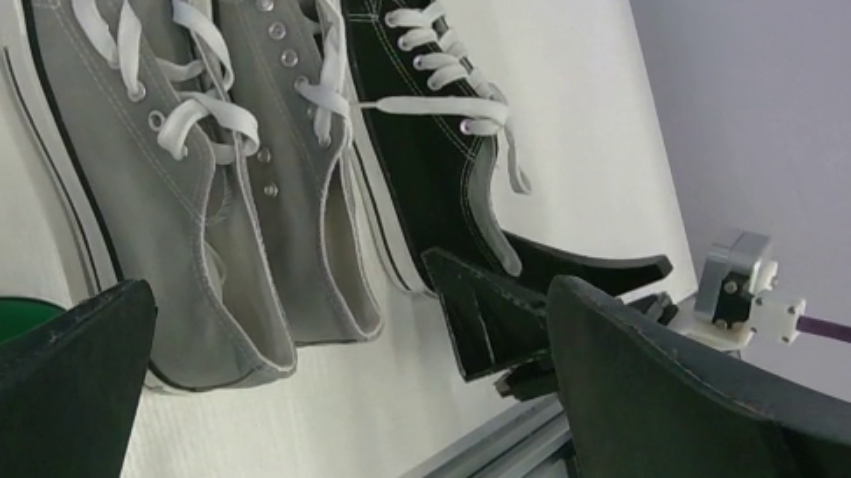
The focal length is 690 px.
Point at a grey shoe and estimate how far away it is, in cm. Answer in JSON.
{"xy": [142, 137], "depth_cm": 28.9}
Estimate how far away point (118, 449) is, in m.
0.13
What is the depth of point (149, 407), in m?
0.32
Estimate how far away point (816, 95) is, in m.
0.72
